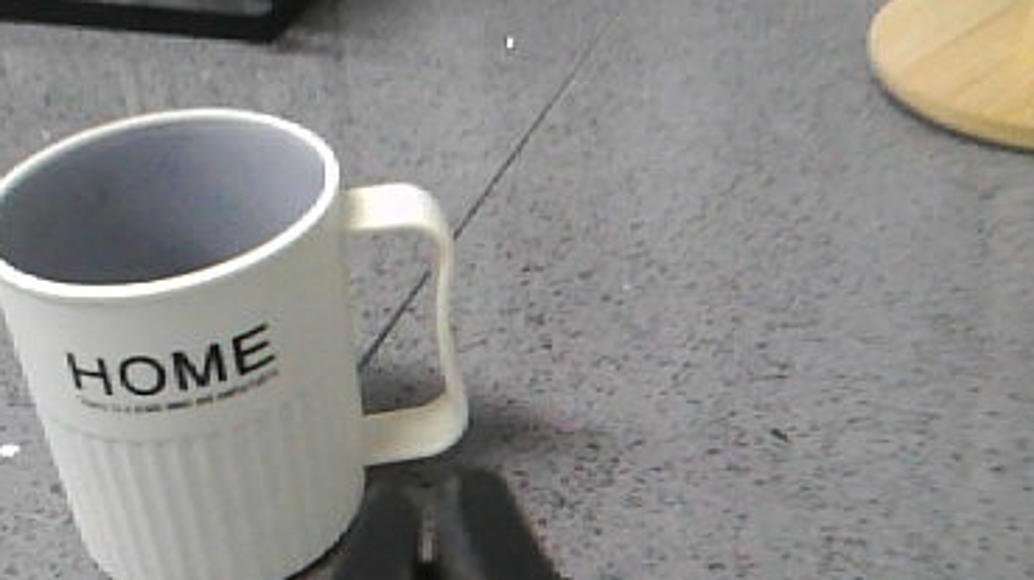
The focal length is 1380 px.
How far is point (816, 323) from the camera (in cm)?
41.3
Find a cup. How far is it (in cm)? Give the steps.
Pixel: (163, 253)
Opposite edges: (166, 113), (325, 550)
Size in the image = sqrt((325 - 166)^2 + (550 - 113)^2) = 465 px
Actual size ≈ 11.5 cm
Distance = focal length * actual size / size in the image = 1380 * 11.5 / 465 = 34.1 cm
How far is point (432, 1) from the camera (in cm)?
63.7
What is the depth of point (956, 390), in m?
0.38
